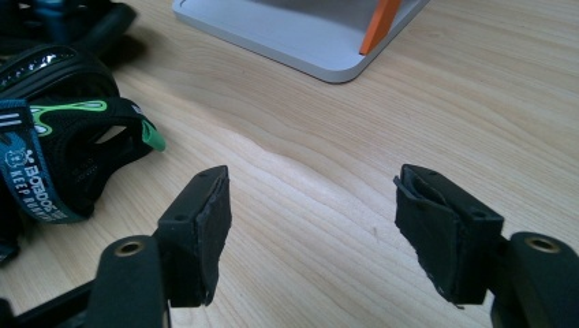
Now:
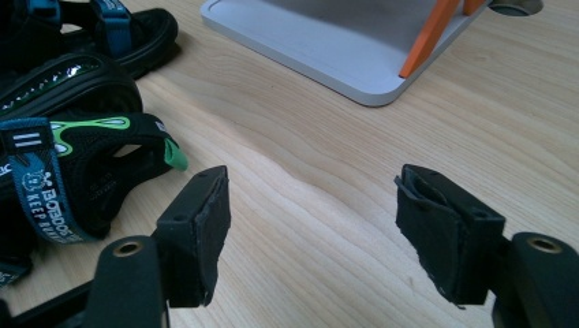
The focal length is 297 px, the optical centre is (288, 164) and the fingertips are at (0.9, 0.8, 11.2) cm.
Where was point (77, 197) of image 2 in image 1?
[60, 174]
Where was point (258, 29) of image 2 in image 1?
[228, 20]
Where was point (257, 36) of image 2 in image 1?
[227, 26]
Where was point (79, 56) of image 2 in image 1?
[54, 46]
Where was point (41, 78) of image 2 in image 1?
[18, 67]
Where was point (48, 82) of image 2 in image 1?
[24, 70]
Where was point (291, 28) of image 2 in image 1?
[259, 17]
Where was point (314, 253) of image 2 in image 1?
[297, 222]
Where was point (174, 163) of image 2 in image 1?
[151, 142]
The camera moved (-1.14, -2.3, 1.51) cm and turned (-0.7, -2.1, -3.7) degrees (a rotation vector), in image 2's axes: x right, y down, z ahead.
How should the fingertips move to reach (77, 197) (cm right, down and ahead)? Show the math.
In image 1: (60, 174)
Lens distortion: small
With the camera's turn undone = (60, 174) rotated by (0.7, 2.1, 3.7) degrees = (77, 156)
Disparity in y = 156 − 197 = -41 px
Pixels from centre = 156 − 164 = -8 px
Depth = (focal length × move down − pixels from centre × move ahead) ÷ disparity = (297 × (-2.3) − (-8) × 1.51) ÷ (-41) = (-683.1 − (-12.08)) ÷ (-41) = -671.02 ÷ (-41) = 16.4 cm
Right of the camera = (x − centre x) × depth ÷ focal length = (77 − 288) × 16.4 ÷ 297 = -11.7 cm
Down from the camera = (y − centre y) × depth ÷ focal length = (197 − 164) × 16.4 ÷ 297 = 1.8 cm
From the fingertips = (right, down, depth) − fingertips = (-11.7, 1.8, 16.4) − (0.9, 0.8, 11.2) = (-12.6, 1.0, 5.2) cm
Between the fingers? no
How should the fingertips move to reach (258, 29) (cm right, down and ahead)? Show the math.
In image 1: (228, 20)
Lens distortion: small
With the camera's turn undone = (228, 20) rotated by (0.7, 2.1, 3.7) degrees = (248, 13)
Disparity in y = 13 − 29 = -16 px
Pixels from centre = 13 − 164 = -151 px
Depth = (focal length × move down − pixels from centre × move ahead) ÷ disparity = (297 × (-2.3) − (-151) × 1.51) ÷ (-16) = (-683.1 − (-228.01)) ÷ (-16) = -455.09 ÷ (-16) = 28.4 cm
Right of the camera = (x − centre x) × depth ÷ focal length = (258 − 288) × 28.4 ÷ 297 = -2.9 cm
Down from the camera = (y − centre y) × depth ÷ focal length = (29 − 164) × 28.4 ÷ 297 = -12.9 cm
From the fingertips = (right, down, depth) − fingertips = (-2.9, -12.9, 28.4) − (0.9, 0.8, 11.2) = (-3.8, -13.7, 17.2) cm
Between the fingers? no
